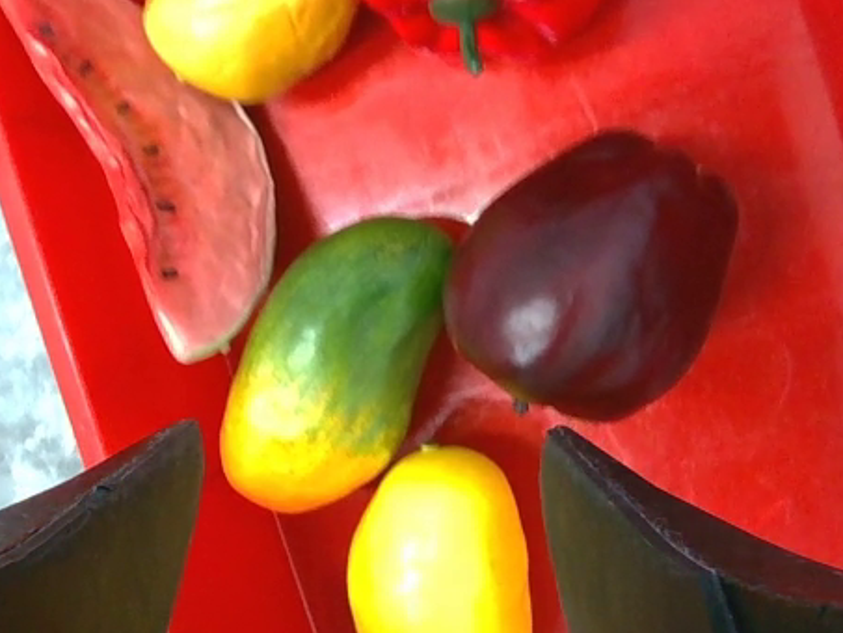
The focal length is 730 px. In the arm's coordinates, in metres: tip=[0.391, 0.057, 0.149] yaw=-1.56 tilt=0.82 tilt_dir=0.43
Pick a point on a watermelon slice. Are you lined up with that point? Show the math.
Watermelon slice: at (155, 175)
Spot straight below the gripper: (475, 380)
Offset right in the image ≈ -0.120 m
Offset up in the image ≈ 0.063 m
Image right, in the arm's axes = (cos(yaw), sin(yaw)) = (cos(-1.56), sin(-1.56)) = (0.011, -1.000)
Image up, in the arm's axes = (-sin(yaw), cos(yaw)) = (1.000, 0.011)
Move = offset right × image right + offset up × image up = -0.120 × (0.011, -1.000) + 0.063 × (1.000, 0.011) = (0.062, 0.121) m
Target = tip + move = (0.391, 0.057) + (0.062, 0.121) = (0.453, 0.178) m
Length of the move = √(0.062² + 0.121²) = 0.136 m
Lined up (within 0.02 m)? 0.136 ≥ 0.02, so no
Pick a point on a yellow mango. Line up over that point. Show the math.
Yellow mango: at (440, 596)
Spot straight below the gripper: (475, 380)
Offset right in the image ≈ -0.013 m
Offset up in the image ≈ -0.075 m
Image right, in the arm's axes = (cos(yaw), sin(yaw)) = (cos(-1.56), sin(-1.56)) = (0.011, -1.000)
Image up, in the arm's axes = (-sin(yaw), cos(yaw)) = (1.000, 0.011)
Move = offset right × image right + offset up × image up = -0.013 × (0.011, -1.000) + (-0.075) × (1.000, 0.011) = (-0.075, 0.012) m
Target = tip + move = (0.391, 0.057) + (-0.075, 0.012) = (0.316, 0.069) m
Length of the move = √((-0.075)² + 0.012²) = 0.076 m
Already lined up (within 0.02 m)? 0.076 ≥ 0.02, so no
